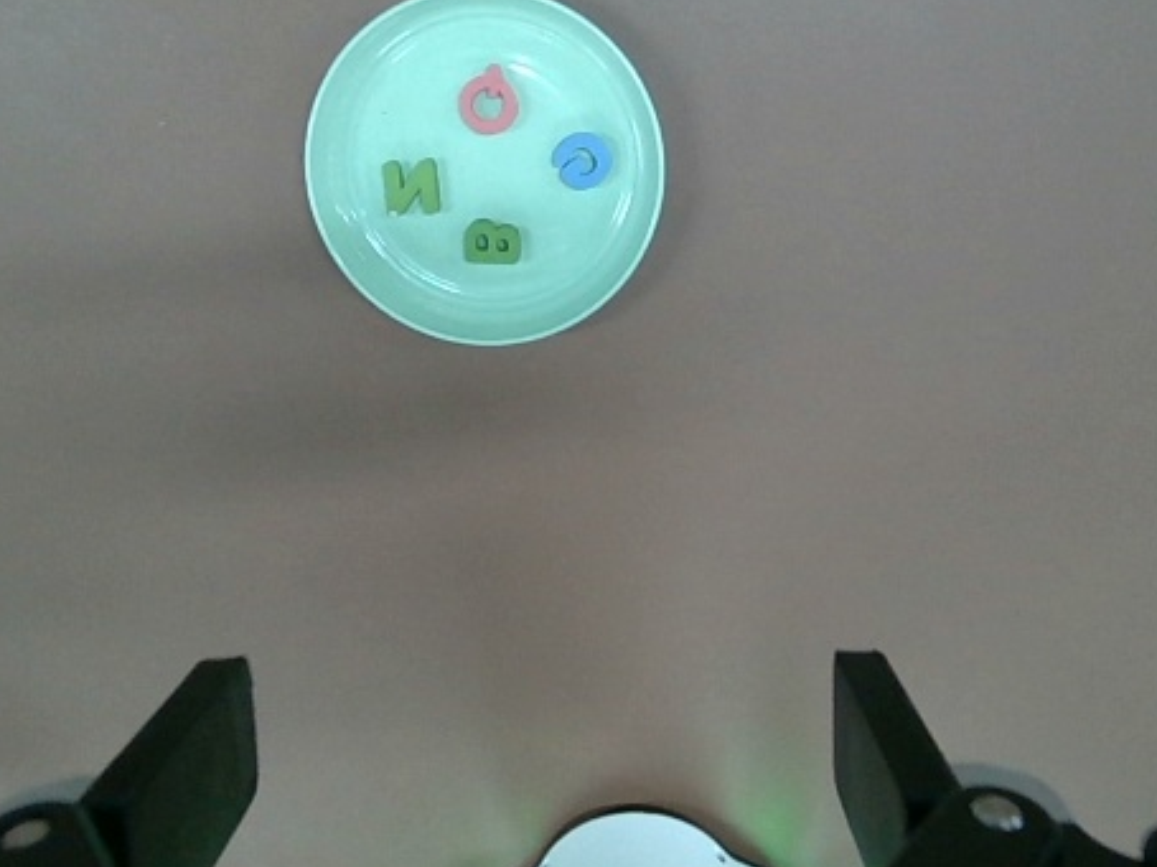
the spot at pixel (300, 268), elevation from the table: 0.000 meters.
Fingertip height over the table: 0.424 meters.
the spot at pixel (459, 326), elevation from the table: 0.019 meters.
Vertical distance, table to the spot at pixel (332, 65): 0.026 meters.
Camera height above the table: 0.567 meters.
